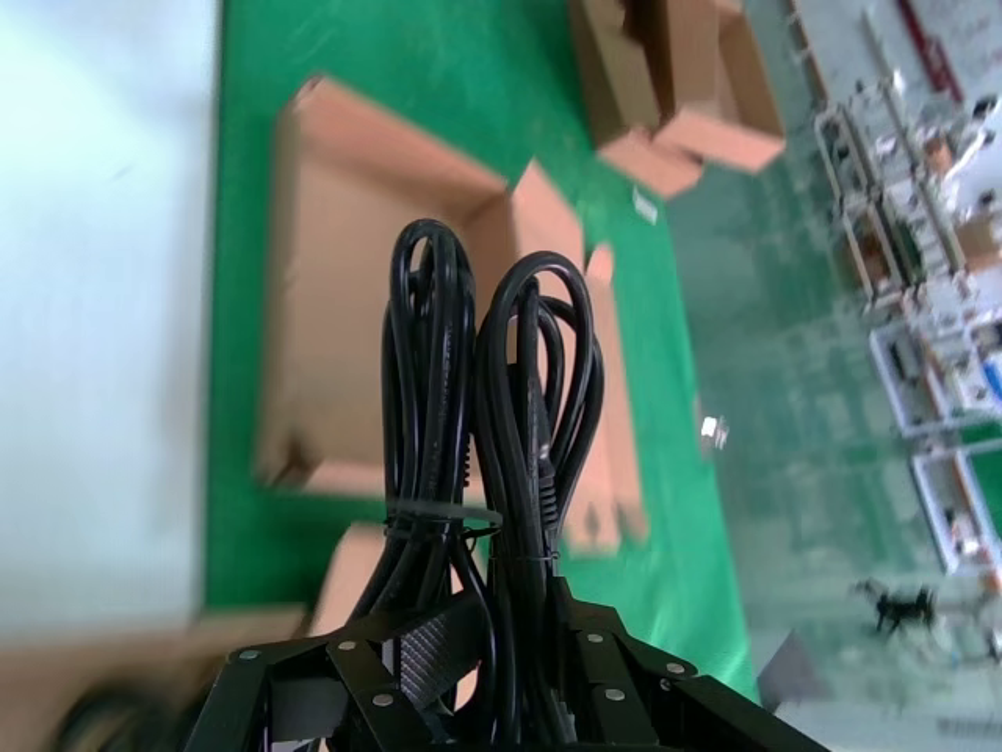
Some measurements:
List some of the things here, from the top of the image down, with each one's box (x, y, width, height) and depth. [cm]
open cardboard box: [629, 0, 157, 172], 65.3 cm
open cardboard box: [568, 0, 135, 197], 67.9 cm
metal shelf rack: [814, 75, 150, 237], 484.4 cm
open cardboard box: [257, 77, 363, 431], 43.9 cm

